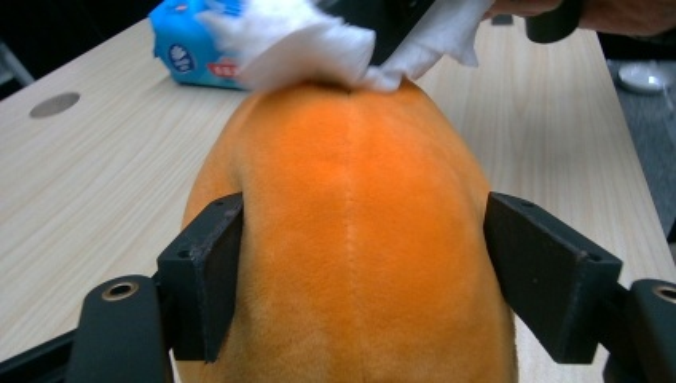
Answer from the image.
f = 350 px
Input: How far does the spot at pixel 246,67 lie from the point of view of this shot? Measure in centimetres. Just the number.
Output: 8.6
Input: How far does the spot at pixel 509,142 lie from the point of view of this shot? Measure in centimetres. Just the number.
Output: 23.7
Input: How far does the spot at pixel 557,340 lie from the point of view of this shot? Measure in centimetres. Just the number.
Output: 6.6
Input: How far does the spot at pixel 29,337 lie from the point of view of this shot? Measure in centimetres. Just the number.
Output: 18.0
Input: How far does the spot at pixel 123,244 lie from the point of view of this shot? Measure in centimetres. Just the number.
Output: 21.6
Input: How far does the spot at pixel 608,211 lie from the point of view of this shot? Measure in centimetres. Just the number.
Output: 18.9
